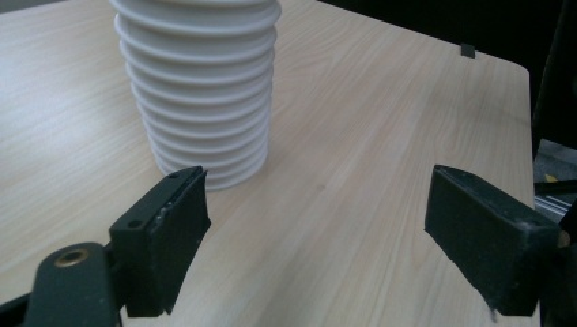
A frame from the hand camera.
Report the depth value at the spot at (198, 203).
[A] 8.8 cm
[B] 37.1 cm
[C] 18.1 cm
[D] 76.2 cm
[A] 8.8 cm
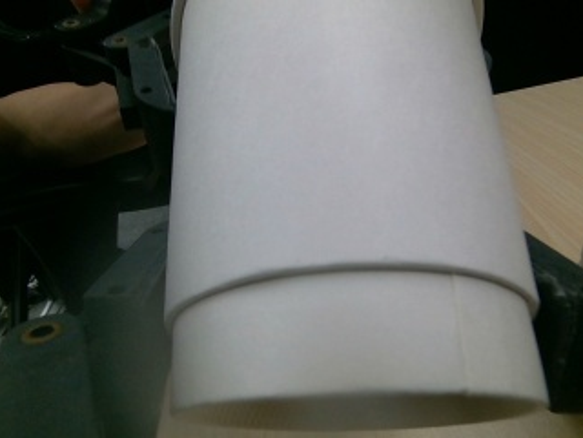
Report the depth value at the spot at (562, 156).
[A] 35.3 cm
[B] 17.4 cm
[A] 35.3 cm
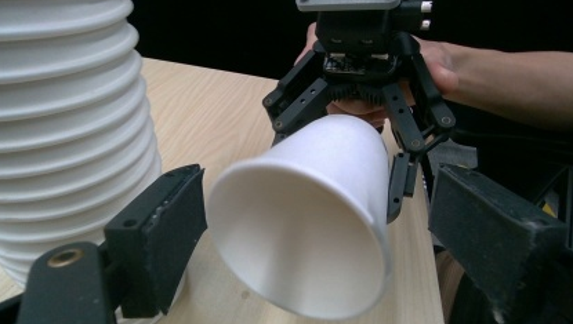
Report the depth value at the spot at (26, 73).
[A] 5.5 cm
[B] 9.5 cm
[B] 9.5 cm
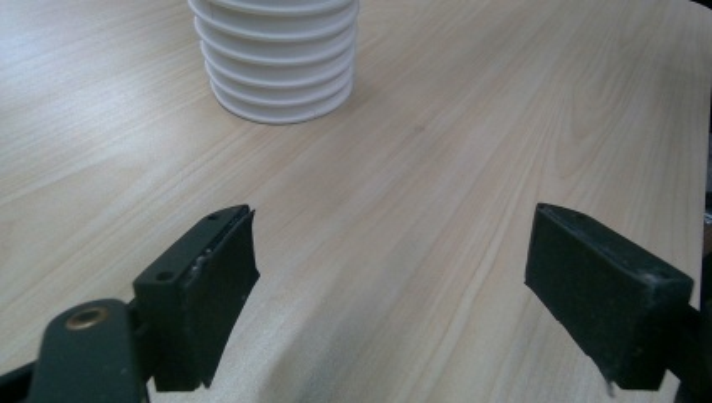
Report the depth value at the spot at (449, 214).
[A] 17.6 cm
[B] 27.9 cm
[A] 17.6 cm
